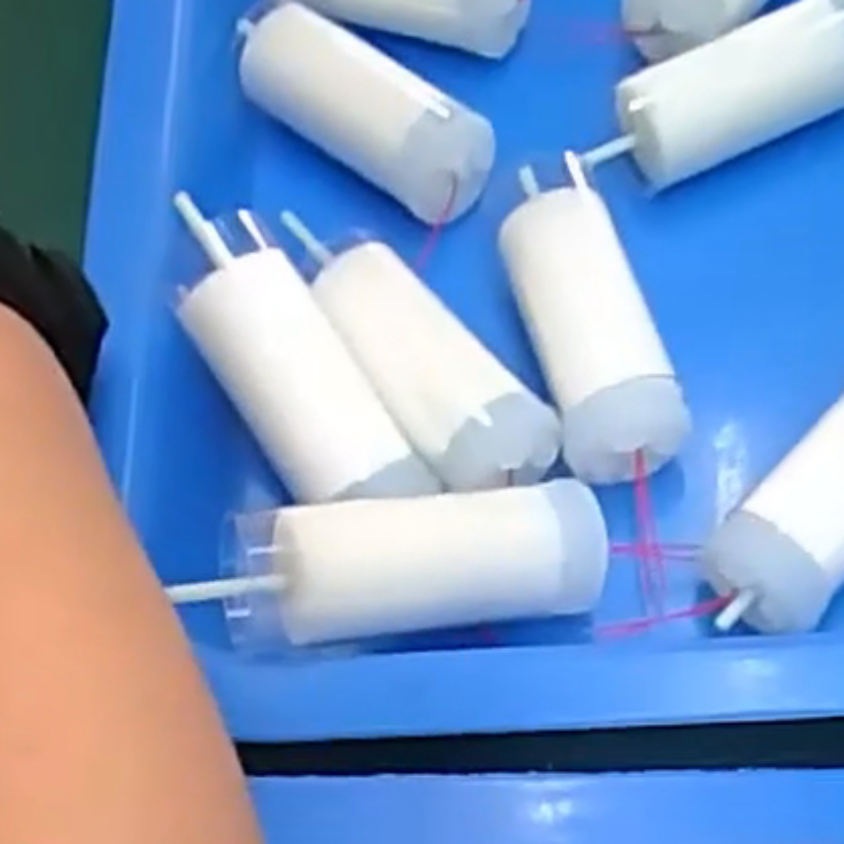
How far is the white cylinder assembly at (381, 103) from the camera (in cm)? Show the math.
Edge pixels: (243, 23), (483, 193)
True span ≈ 5.4 cm
Span in pixels = √((483 - 243)² + (193 - 23)²) = 294 px
Focal length ≈ 1430 px
Distance from the camera = focal length · true span / span in pixels = 1430 · 5.4 / 294 = 26.3 cm
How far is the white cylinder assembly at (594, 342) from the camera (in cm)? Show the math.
Edge pixels: (530, 171), (631, 483)
True span ≈ 5.5 cm
Span in pixels = √((631 - 530)² + (483 - 171)²) = 328 px
Distance from the camera = focal length · true span / span in pixels = 1430 · 5.5 / 328 = 24.0 cm
